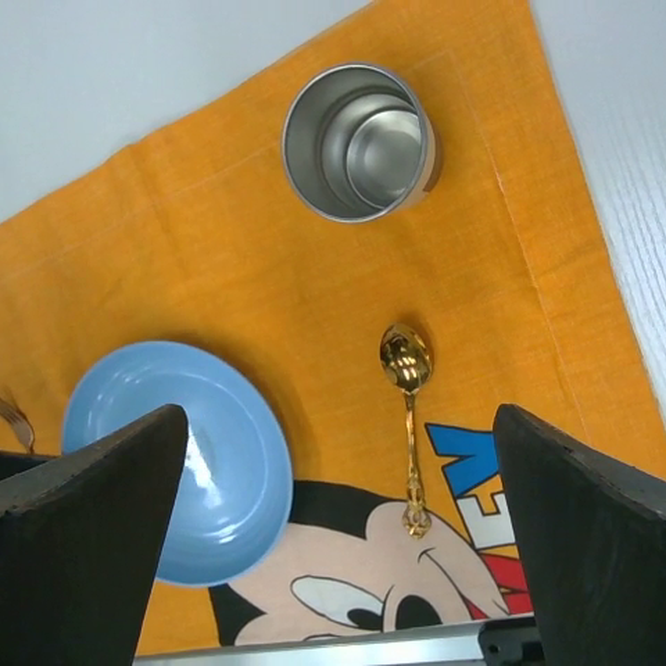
Along the approach axis only, how far from the fingertips to the cloth near column 183, row 242?
9.4 inches.
What is the projected distance from the fingertips to the spoon near column 405, row 361 along the approach direction?
5.3 inches.
Estimate the distance from the camera to the metal cup near column 360, row 146.
13.8 inches.
How far must I translate sideways so my jaws align with the cloth near column 183, row 242?
4.8 inches to the left.
Approach-axis distance from fingertips to the plate near column 236, row 484, please.
4.4 inches.
